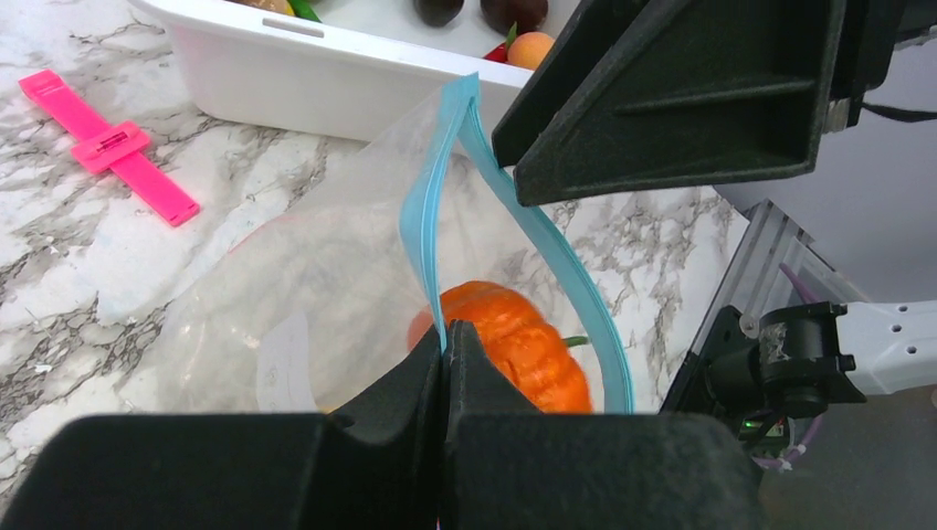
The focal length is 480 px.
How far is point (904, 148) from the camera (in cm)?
53.7
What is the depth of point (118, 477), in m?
0.031
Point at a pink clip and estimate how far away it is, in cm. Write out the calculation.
Location: (108, 146)
Edge pixels: (91, 172), (124, 123)
Apparent span = sqrt((124 - 91)^2 + (172 - 123)^2) = 59 px
Physical span: about 4.8 cm
Distance = focal length * physical span / apparent span = 480 * 4.8 / 59 = 39.1 cm
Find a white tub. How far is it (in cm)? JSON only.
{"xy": [284, 72], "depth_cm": 35.5}
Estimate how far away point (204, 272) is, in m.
0.373
